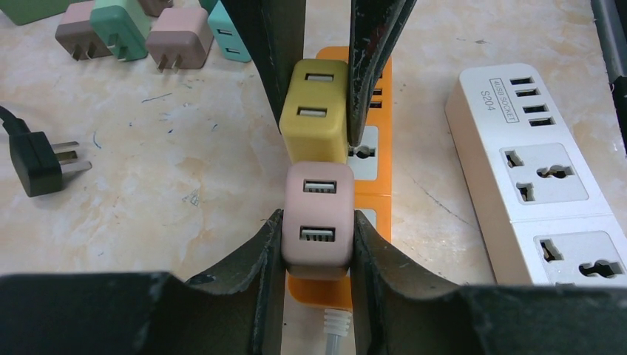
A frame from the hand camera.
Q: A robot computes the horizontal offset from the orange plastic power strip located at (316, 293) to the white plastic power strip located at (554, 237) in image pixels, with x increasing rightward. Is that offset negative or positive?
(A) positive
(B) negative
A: (A)
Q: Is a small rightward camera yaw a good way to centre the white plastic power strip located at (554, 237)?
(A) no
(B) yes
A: (B)
